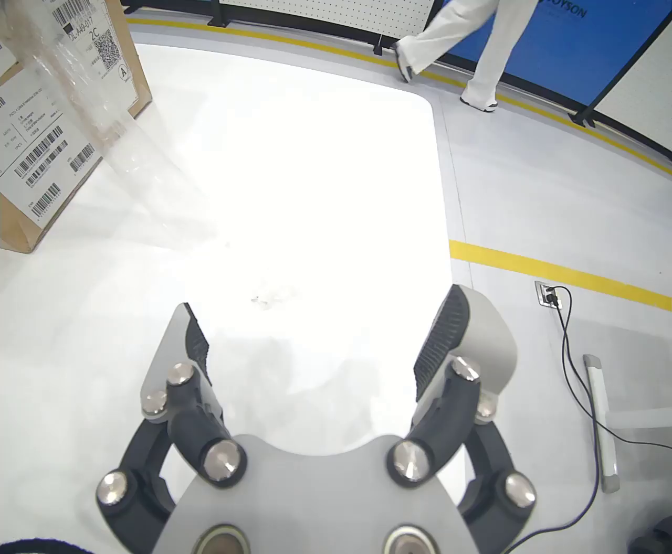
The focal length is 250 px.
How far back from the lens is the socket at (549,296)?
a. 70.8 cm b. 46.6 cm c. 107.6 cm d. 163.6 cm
c
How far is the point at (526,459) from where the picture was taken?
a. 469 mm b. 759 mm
b
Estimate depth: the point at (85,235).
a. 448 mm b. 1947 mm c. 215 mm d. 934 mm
c
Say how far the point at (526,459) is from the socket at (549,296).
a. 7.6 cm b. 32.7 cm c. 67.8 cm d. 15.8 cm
c
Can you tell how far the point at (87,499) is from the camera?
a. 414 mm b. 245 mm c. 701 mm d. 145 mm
d
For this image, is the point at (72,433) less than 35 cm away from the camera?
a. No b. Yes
b
